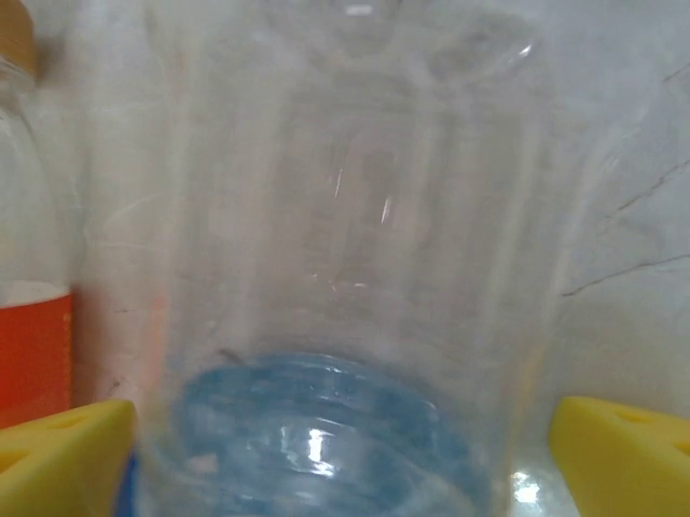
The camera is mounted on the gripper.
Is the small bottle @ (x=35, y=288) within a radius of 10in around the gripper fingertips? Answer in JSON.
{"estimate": true}
